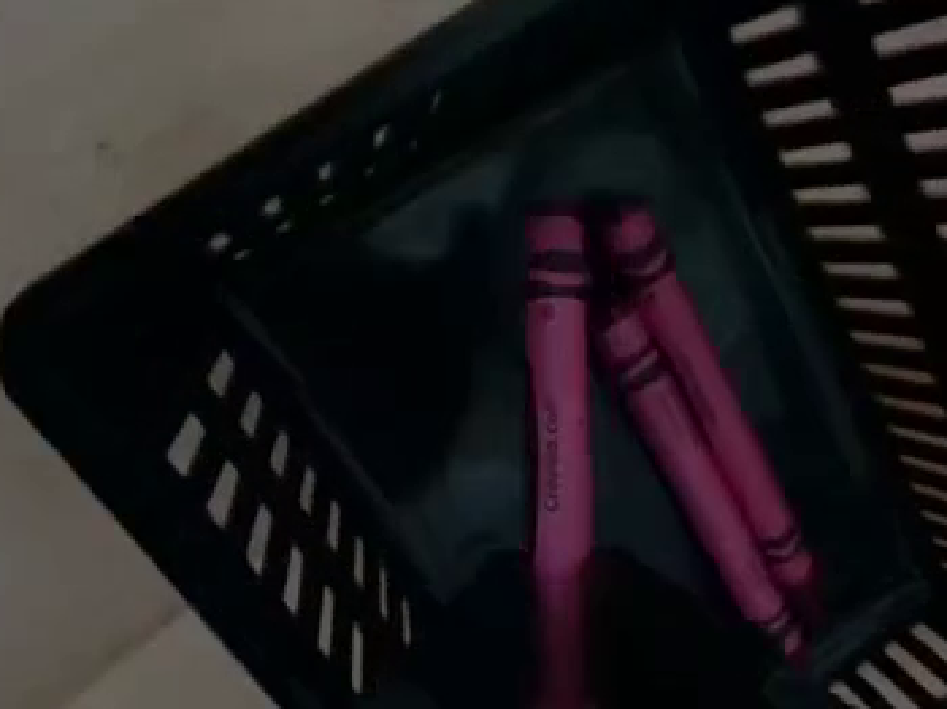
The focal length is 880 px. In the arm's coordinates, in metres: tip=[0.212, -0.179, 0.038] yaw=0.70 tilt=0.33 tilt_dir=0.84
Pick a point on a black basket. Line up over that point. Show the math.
Black basket: at (821, 87)
Where the gripper would land: (465, 469)
Offset right in the image ≈ 0.047 m
Offset up in the image ≈ 0.060 m
Image right, in the arm's axes = (cos(yaw), sin(yaw)) = (cos(0.70), sin(0.70)) = (0.765, 0.644)
Image up, in the arm's axes = (-sin(yaw), cos(yaw)) = (-0.644, 0.765)
Move = offset right × image right + offset up × image up = 0.047 × (0.765, 0.644) + 0.060 × (-0.644, 0.765) = (-0.003, 0.076) m
Target = tip + move = (0.212, -0.179) + (-0.003, 0.076) = (0.209, -0.103) m
Length of the move = √((-0.003)² + 0.076²) = 0.076 m
Lined up already (within 0.02 m)? 0.076 ≥ 0.02, so no
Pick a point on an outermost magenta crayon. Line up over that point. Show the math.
Outermost magenta crayon: at (564, 450)
Where the gripper would land: (465, 469)
Offset right in the image ≈ -0.001 m
Offset up in the image ≈ 0.016 m
Image right, in the arm's axes = (cos(yaw), sin(yaw)) = (cos(0.70), sin(0.70)) = (0.765, 0.644)
Image up, in the arm's axes = (-sin(yaw), cos(yaw)) = (-0.644, 0.765)
Move = offset right × image right + offset up × image up = -0.001 × (0.765, 0.644) + 0.016 × (-0.644, 0.765) = (-0.011, 0.012) m
Target = tip + move = (0.212, -0.179) + (-0.011, 0.012) = (0.201, -0.167) m
Length of the move = √((-0.011)² + 0.012²) = 0.016 m
Lined up already (within 0.02 m)? 0.016 < 0.02, so yes
